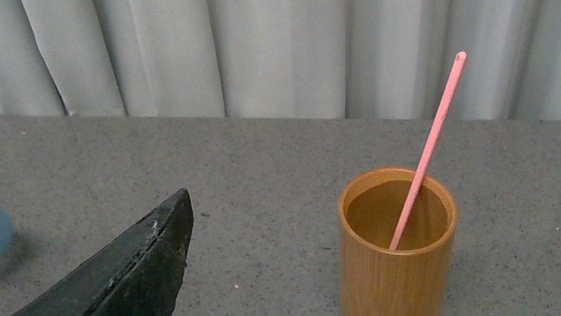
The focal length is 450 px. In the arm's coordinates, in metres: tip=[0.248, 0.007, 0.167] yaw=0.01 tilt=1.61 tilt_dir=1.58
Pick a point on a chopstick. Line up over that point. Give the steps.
Chopstick: at (428, 150)
Spot straight below the gripper: below the image
Gap right in the image: about 0.056 m
Gap up in the image: about 0.182 m
Image right, in the arm's axes = (cos(yaw), sin(yaw)) = (cos(0.01), sin(0.01)) = (1.000, 0.010)
Image up, in the arm's axes = (-sin(yaw), cos(yaw)) = (-0.010, 1.000)
Move = gap right * image right + gap up * image up = 0.056 * (1.000, 0.010) + 0.182 * (-0.010, 1.000) = (0.054, 0.183) m
New position = tip + move = (0.248, 0.007) + (0.054, 0.183) = (0.302, 0.190) m
Distance to move = sqrt(0.054^2 + 0.183^2) = 0.191 m
Lined up before moving (within 0.02 m)? 0.191 >= 0.02, so no
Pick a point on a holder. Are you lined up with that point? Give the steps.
Holder: at (398, 288)
Spot straight below the gripper: below the image
Gap right in the image: about 0.029 m
Gap up in the image: about 0.124 m
Image right, in the arm's axes = (cos(yaw), sin(yaw)) = (cos(0.01), sin(0.01)) = (1.000, 0.010)
Image up, in the arm's axes = (-sin(yaw), cos(yaw)) = (-0.010, 1.000)
Move = gap right * image right + gap up * image up = 0.029 * (1.000, 0.010) + 0.124 * (-0.010, 1.000) = (0.028, 0.124) m
New position = tip + move = (0.248, 0.007) + (0.028, 0.124) = (0.276, 0.131) m
Distance to move = sqrt(0.028^2 + 0.124^2) = 0.127 m
Lined up (within 0.02 m)? 0.127 >= 0.02, so no
